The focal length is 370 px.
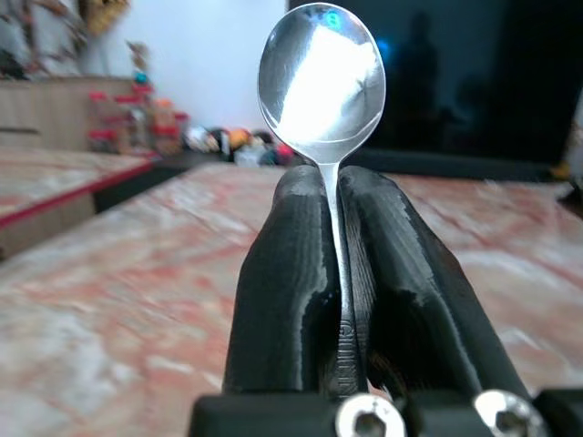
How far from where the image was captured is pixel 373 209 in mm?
74

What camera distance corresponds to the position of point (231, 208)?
583mm

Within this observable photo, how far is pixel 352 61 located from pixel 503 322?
0.988 feet

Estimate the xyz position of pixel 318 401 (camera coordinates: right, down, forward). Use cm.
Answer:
(0.4, 2.8, 5.4)

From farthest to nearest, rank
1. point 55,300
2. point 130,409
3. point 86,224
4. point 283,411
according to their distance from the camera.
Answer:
1. point 86,224
2. point 55,300
3. point 130,409
4. point 283,411

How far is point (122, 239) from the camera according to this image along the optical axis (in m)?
0.47

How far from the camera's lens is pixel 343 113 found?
11.1cm

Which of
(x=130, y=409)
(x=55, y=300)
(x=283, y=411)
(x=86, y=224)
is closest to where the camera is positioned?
(x=283, y=411)

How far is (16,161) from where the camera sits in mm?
876

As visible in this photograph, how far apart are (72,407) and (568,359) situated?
351 millimetres

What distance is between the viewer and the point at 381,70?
112 mm

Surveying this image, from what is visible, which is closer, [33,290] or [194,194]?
[33,290]

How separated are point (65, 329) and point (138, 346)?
0.07 meters

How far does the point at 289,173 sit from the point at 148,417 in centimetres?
20.5

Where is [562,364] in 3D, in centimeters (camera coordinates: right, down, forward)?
(19.8, 11.2, 27.4)

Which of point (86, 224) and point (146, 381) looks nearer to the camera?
point (146, 381)

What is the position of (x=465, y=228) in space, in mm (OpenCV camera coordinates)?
(239, 22, 514)

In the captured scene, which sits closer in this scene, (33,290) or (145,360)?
(145,360)

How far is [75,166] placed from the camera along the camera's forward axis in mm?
861

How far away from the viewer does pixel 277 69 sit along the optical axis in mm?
108

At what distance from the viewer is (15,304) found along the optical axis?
33.8cm

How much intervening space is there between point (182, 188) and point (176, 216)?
0.523 feet

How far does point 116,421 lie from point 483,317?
240 mm
